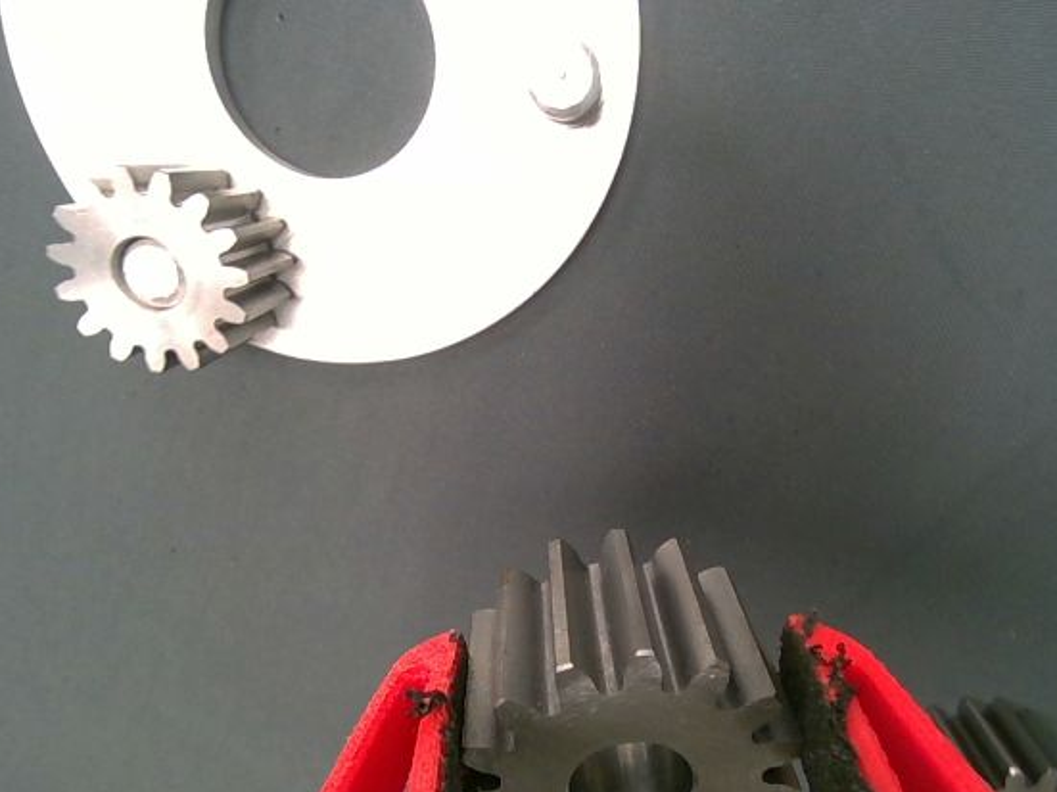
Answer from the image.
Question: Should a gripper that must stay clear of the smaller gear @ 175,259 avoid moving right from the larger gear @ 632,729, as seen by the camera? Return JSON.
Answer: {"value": "no"}

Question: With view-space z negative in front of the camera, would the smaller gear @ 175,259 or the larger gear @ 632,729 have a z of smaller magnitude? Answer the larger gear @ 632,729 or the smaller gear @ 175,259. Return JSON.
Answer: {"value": "the larger gear"}

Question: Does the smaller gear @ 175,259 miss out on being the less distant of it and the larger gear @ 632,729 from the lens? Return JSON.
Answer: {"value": "yes"}

